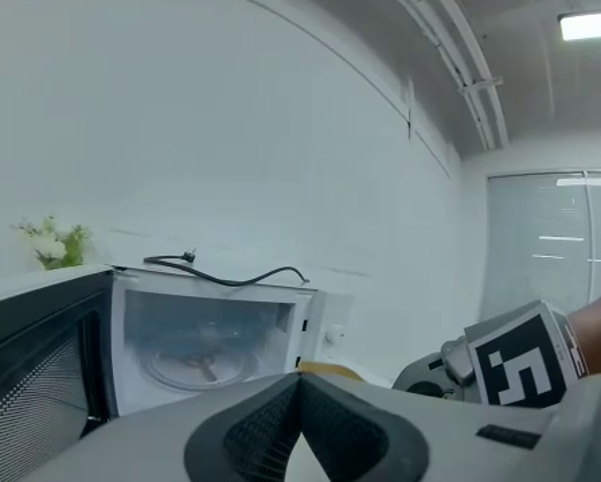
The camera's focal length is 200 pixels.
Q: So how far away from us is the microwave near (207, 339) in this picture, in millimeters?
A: 495
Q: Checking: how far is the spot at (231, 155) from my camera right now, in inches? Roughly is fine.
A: 25
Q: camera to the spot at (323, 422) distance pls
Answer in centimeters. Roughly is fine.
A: 7
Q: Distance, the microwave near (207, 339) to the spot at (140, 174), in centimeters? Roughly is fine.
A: 51
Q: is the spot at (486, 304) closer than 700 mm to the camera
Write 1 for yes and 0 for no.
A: 0
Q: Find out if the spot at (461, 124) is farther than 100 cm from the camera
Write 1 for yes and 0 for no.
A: 1
